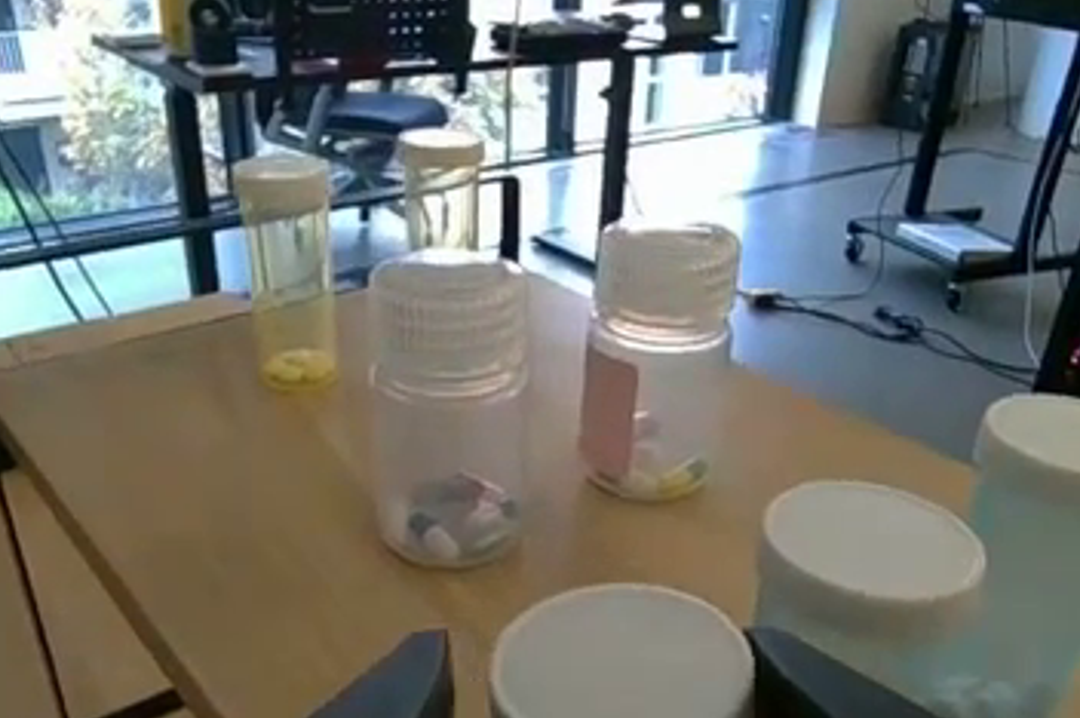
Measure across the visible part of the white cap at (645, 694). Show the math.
Actual size ≈ 2.4 cm
Endpoints: (492, 694), (747, 694)
Apparent size = 747 − 492 = 255 px
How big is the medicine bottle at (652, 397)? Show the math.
Actual size ≈ 6.5 cm
Endpoints: (640, 499), (673, 225)
Apparent size = √((673 − 640)² + (499 − 225)²) = 276 px
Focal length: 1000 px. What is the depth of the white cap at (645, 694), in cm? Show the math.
Depth = focal length × actual size / apparent size = 1000 × 2.4 / 255 = 9.4 cm
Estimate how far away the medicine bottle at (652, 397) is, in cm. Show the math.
Depth = focal length × actual size / apparent size = 1000 × 6.5 / 276 = 23.6 cm
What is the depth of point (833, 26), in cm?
454.0
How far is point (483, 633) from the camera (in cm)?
20.0
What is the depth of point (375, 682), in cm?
9.0
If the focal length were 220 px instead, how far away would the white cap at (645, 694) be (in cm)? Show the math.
Depth = focal length × actual size / apparent size = 220 × 2.4 / 255 = 2.1 cm
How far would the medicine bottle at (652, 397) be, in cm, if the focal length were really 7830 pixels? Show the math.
Depth = focal length × actual size / apparent size = 7830 × 6.5 / 276 = 184.4 cm
